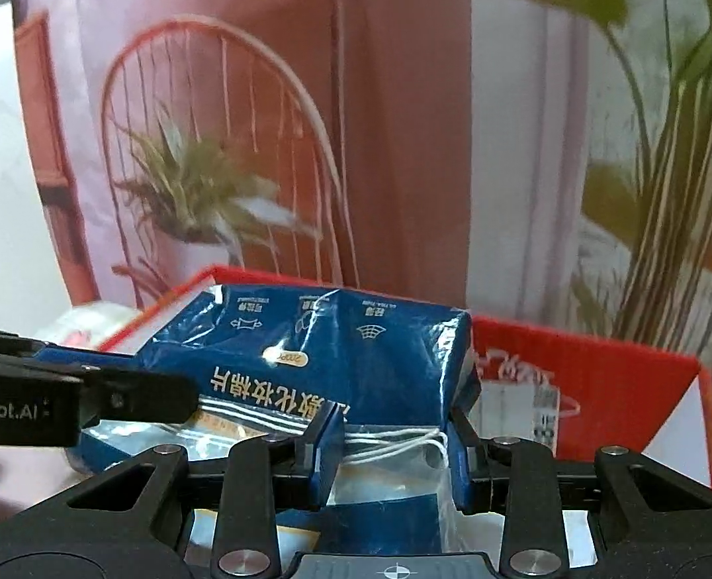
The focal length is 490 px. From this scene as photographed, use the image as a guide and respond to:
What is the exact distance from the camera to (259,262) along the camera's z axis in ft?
1.741

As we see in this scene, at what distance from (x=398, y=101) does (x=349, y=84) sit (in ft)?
0.149

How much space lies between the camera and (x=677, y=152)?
0.304m

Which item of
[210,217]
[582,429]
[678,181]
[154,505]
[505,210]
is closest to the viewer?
[154,505]

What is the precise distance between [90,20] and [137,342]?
21.03 inches

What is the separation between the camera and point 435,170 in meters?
0.402

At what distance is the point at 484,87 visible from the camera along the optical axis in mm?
349

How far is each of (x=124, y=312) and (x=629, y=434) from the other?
562 mm

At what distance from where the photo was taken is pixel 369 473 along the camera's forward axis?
0.420 feet

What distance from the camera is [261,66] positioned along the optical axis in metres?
0.421

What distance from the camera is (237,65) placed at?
0.434 meters

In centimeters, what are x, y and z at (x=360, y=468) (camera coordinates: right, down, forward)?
(0.1, 4.9, 12.9)

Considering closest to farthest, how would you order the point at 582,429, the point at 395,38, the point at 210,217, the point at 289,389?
the point at 289,389 < the point at 582,429 < the point at 395,38 < the point at 210,217

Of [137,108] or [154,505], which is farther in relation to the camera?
[137,108]

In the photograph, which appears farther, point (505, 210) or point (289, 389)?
point (505, 210)

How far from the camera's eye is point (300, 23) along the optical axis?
1.256 feet

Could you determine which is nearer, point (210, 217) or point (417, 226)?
point (417, 226)

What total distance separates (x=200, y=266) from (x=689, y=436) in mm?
534

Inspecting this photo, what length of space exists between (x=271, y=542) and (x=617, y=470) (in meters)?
0.061

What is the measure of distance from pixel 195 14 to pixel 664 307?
531 mm

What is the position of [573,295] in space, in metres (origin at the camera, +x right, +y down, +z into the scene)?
(0.192, 0.004, 0.409)

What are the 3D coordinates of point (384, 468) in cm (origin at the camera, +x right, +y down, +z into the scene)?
(0.7, 4.8, 12.8)

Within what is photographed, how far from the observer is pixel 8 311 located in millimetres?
970
